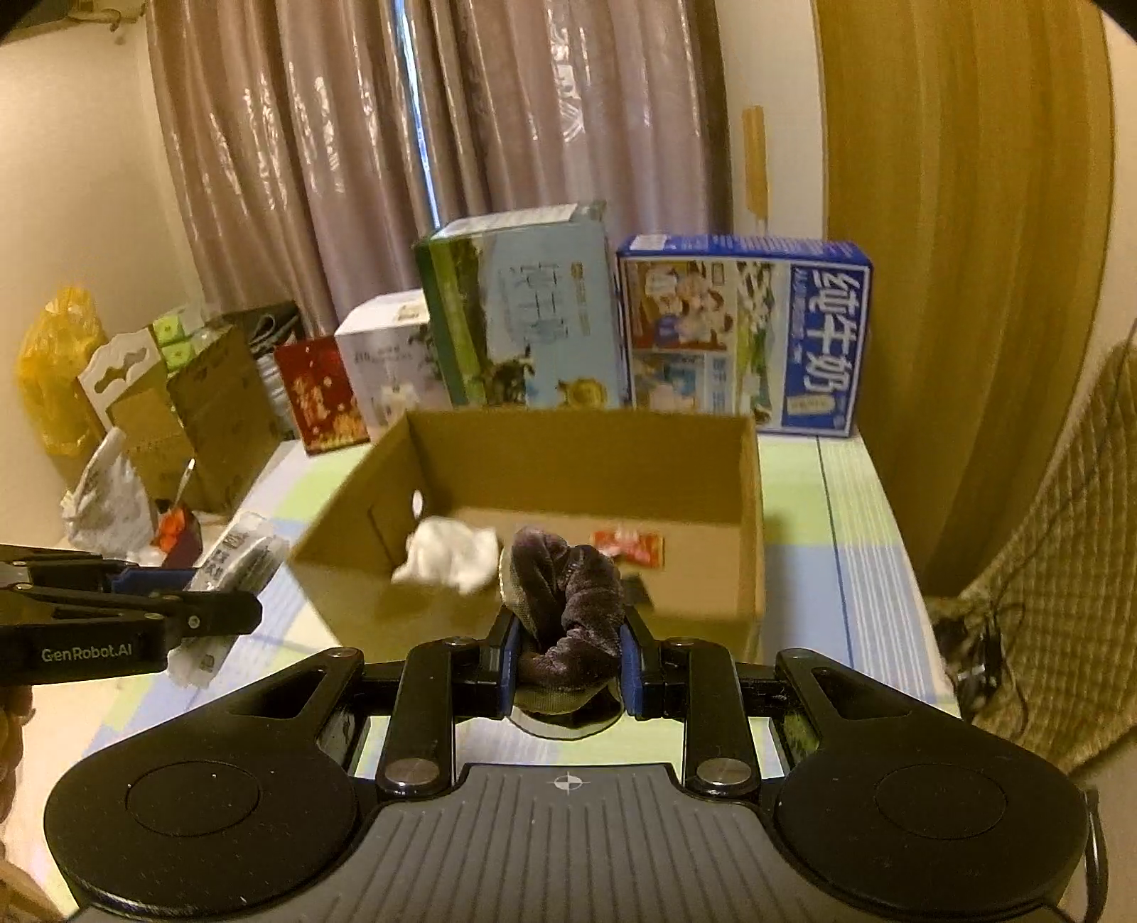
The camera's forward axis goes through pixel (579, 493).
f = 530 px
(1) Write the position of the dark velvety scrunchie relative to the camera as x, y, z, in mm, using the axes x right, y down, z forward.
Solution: (-2, 26, 135)
